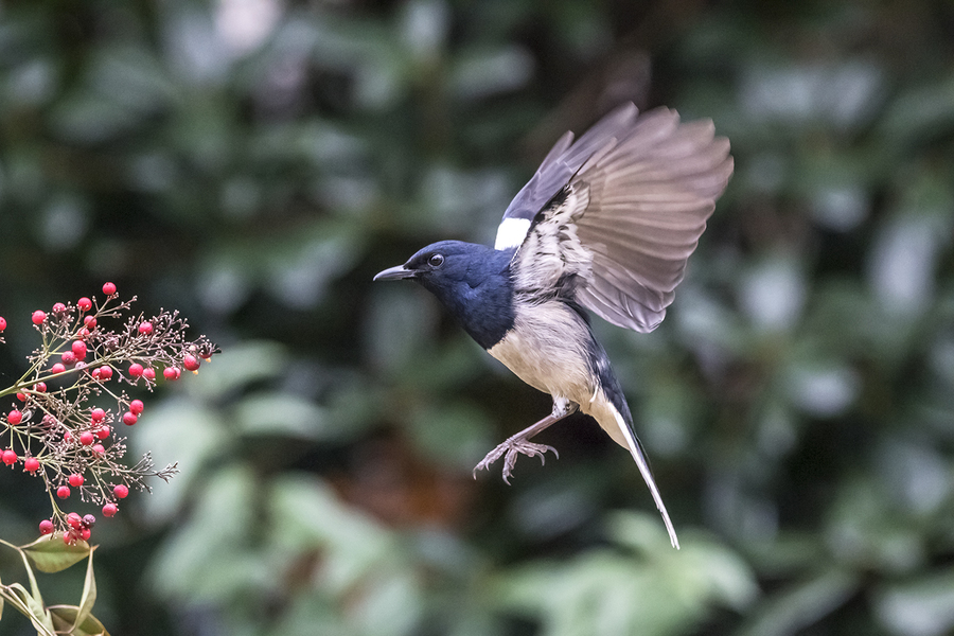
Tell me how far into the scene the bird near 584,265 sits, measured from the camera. 53.2 cm.
